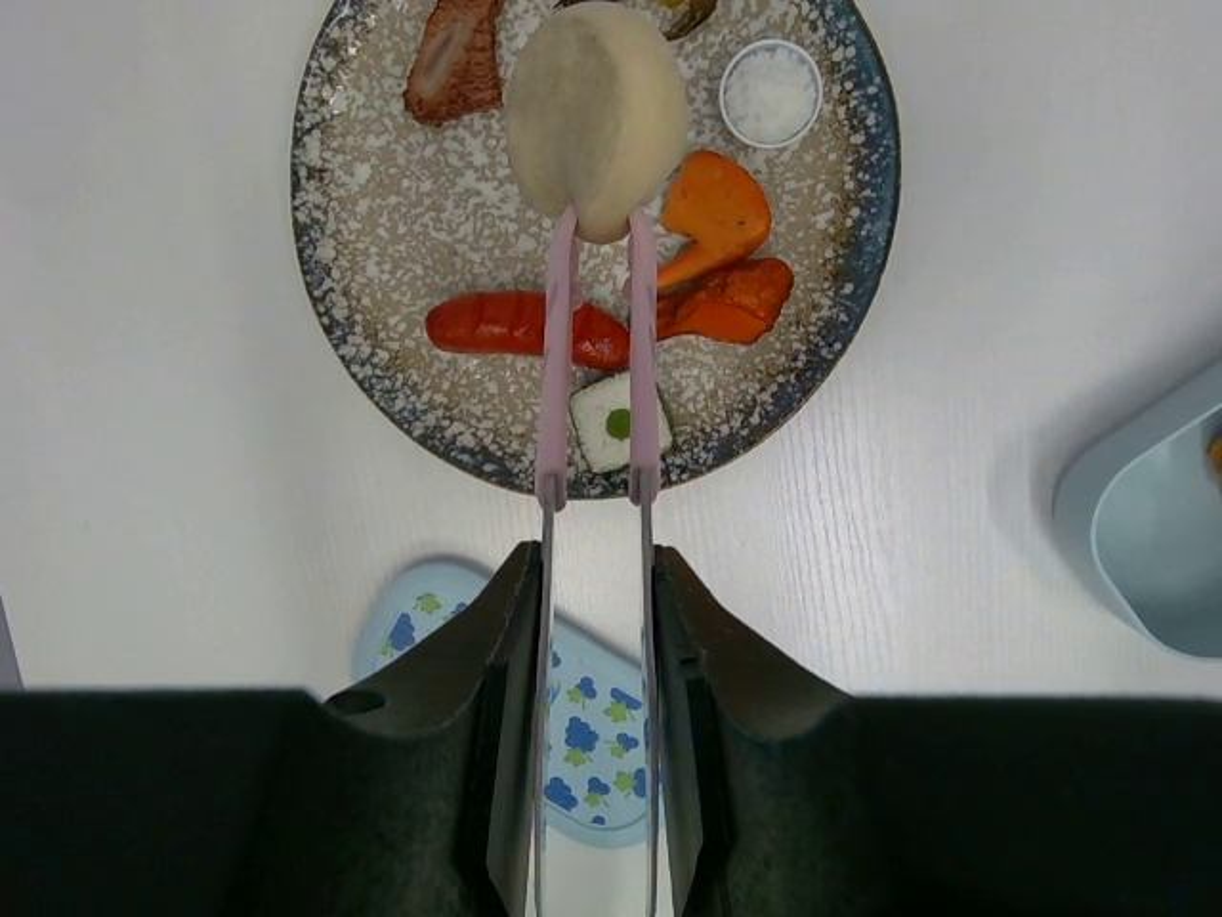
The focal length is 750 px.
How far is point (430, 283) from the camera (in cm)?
35.4
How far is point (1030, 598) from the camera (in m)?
0.357
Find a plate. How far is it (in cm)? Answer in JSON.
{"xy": [413, 220], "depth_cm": 35.0}
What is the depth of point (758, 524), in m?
0.364
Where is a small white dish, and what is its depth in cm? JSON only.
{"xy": [774, 96], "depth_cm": 30.1}
